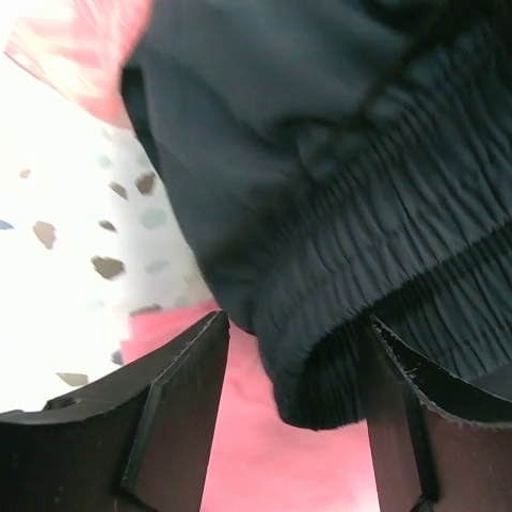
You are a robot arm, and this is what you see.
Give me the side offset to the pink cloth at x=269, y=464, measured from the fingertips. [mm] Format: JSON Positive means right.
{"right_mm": -21}
